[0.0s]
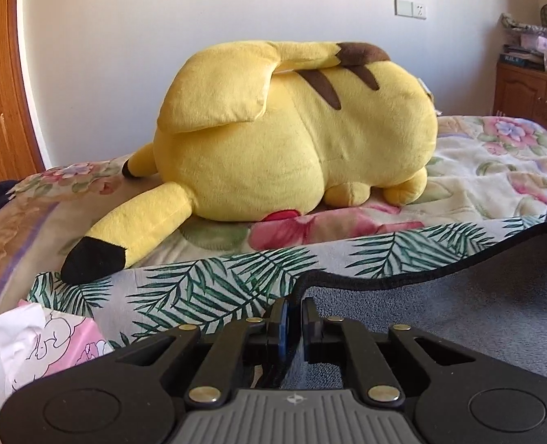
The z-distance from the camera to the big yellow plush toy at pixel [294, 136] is 13.4 in.
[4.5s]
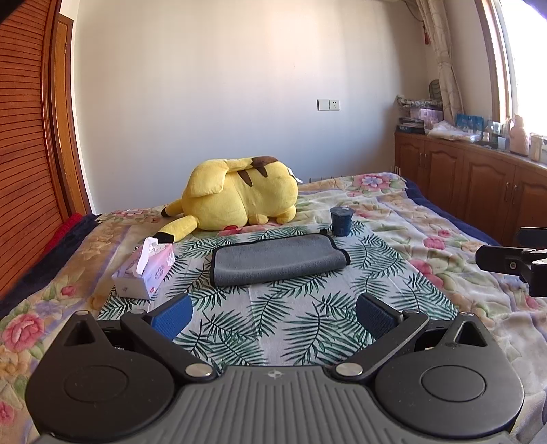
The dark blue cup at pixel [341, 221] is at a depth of 26.0 in.
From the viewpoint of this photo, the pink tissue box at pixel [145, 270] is 18.4 in away.
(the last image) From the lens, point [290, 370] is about 2.4 in away.
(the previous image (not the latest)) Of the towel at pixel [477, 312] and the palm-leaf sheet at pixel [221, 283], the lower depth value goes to the towel.
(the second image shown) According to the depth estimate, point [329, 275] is 20.4 in from the camera.
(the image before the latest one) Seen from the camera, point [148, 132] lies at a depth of 52.9 in.
